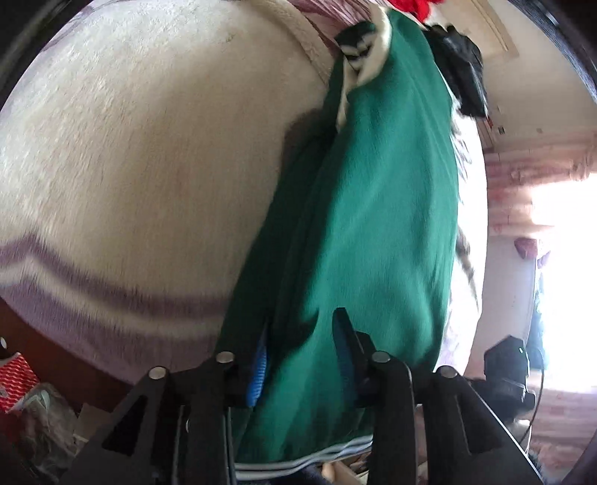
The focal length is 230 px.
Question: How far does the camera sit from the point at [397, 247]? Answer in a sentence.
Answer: The point at [397, 247] sits about 0.182 metres away.

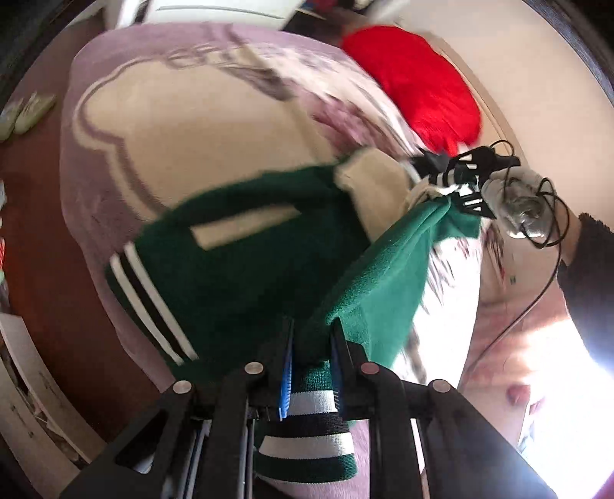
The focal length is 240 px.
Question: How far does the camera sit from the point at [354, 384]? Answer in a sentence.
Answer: The point at [354, 384] sits about 0.076 metres away.

